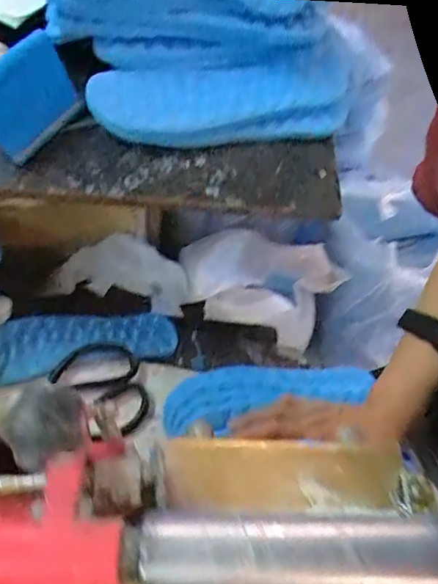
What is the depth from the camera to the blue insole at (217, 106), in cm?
52.1
